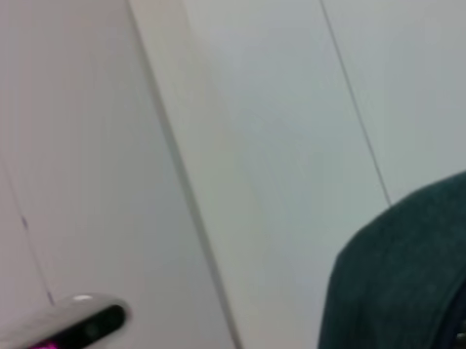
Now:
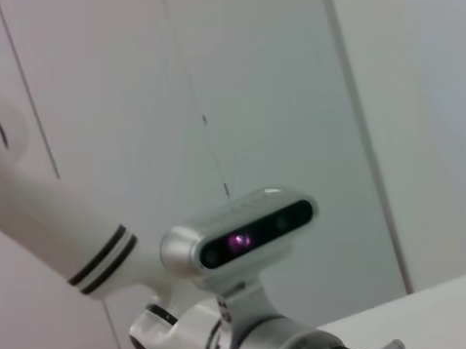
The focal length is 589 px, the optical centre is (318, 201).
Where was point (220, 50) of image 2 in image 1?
[42, 151]
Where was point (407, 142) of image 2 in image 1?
[241, 238]
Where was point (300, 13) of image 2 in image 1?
[130, 115]
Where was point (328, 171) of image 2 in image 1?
[164, 270]
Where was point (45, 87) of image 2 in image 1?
out of view
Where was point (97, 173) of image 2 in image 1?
out of view
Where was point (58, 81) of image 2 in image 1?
out of view
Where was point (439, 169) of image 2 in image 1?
[272, 262]
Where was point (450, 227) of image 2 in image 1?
[286, 319]
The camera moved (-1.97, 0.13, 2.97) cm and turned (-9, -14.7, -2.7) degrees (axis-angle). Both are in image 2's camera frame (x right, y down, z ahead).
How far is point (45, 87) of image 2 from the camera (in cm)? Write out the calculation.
Match in image 1: out of view, so can't triangulate
Estimated depth ≈ 121.2 cm
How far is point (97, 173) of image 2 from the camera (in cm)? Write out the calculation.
Match in image 1: out of view, so can't triangulate
Estimated depth ≈ 123.7 cm
